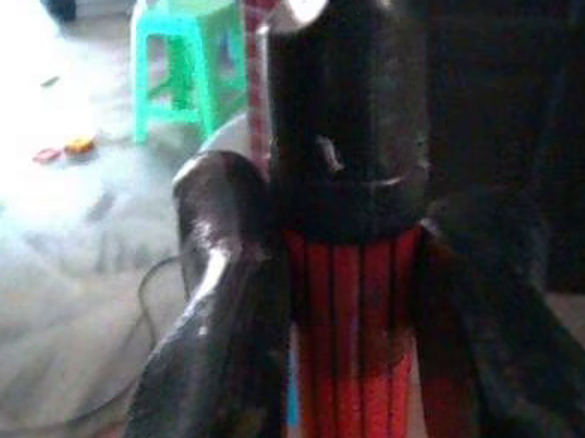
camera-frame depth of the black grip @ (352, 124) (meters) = 0.08
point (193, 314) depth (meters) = 0.07
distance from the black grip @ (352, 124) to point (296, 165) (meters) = 0.01
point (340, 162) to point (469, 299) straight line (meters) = 0.02
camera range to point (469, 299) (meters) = 0.07
